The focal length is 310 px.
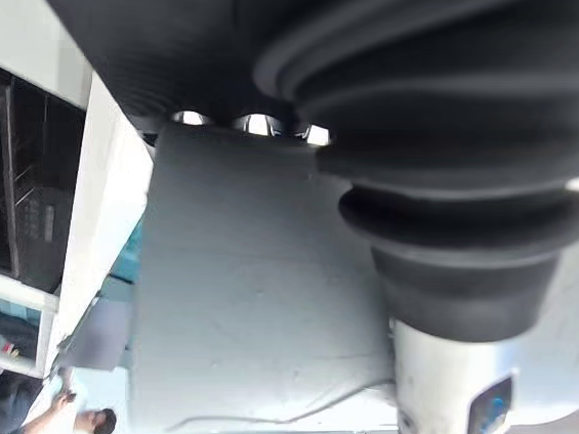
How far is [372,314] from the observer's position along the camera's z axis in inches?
3.08

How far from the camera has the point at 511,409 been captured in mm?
70

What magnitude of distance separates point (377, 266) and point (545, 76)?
42 millimetres

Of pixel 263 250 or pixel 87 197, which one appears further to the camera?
pixel 87 197

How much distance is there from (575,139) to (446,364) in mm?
46

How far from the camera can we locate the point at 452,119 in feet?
0.15

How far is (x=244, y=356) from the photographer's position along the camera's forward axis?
6.9 centimetres

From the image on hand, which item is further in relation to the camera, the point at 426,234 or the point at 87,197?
the point at 87,197

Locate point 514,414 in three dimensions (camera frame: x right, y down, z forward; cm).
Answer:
(6.4, 5.6, 8.4)

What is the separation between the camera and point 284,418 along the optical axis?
71 mm

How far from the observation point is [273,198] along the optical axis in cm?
8.0

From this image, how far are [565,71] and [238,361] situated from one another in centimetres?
7.5

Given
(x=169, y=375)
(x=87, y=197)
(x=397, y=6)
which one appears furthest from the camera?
(x=87, y=197)

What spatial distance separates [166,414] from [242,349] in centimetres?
2.2

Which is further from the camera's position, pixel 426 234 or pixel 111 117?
pixel 111 117

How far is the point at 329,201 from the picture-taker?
0.08 meters

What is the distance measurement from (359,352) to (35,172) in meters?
0.65

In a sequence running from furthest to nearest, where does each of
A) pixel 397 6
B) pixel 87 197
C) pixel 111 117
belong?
pixel 87 197
pixel 111 117
pixel 397 6

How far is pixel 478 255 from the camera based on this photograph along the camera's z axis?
50 mm

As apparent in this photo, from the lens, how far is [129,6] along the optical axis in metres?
0.06

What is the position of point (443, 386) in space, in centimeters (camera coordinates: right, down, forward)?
(3.3, 3.6, 6.4)

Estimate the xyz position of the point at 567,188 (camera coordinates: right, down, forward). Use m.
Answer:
(0.047, -0.005, 0.052)

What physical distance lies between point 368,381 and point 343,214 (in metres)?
0.04
